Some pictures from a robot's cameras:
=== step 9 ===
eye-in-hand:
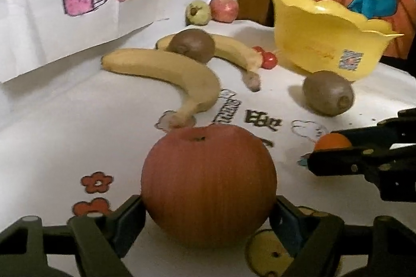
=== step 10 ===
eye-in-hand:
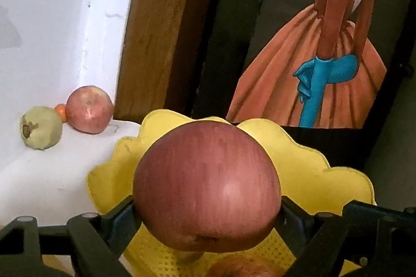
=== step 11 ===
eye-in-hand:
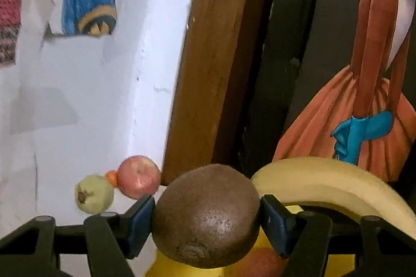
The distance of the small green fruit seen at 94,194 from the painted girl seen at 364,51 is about 71.4 centimeters.
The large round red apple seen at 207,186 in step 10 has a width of 6.4 centimeters.
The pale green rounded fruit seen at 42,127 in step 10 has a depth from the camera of 31.2 centimeters.
